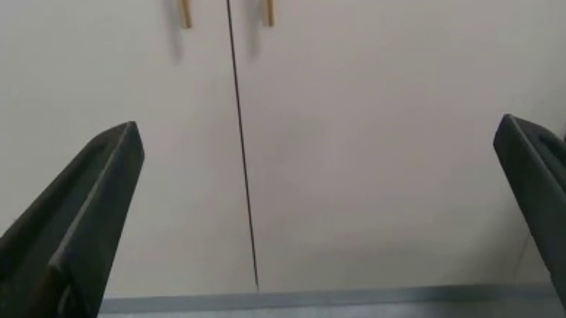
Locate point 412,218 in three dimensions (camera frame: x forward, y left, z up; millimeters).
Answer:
(673, -179, -83)

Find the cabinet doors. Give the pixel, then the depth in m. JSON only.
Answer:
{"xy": [404, 78], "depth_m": 0.541}

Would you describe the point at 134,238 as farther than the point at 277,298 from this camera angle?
No

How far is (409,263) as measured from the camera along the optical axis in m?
0.73

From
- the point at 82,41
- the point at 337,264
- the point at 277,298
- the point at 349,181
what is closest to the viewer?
the point at 82,41

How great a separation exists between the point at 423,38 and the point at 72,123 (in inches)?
16.34

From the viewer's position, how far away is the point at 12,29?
1.627 ft

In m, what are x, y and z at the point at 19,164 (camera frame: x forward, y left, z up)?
(0.600, 0.335, -0.006)

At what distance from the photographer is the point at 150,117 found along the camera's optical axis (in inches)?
22.20

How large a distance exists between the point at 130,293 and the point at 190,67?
41.3cm

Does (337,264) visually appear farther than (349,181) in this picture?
Yes

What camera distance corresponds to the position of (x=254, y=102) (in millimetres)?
555

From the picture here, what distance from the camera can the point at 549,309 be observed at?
83.9 centimetres

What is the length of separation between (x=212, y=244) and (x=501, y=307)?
531mm

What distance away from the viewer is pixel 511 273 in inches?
29.65

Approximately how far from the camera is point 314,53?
0.52 meters

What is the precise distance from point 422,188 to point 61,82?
46.5cm

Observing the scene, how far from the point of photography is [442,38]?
1.684 ft
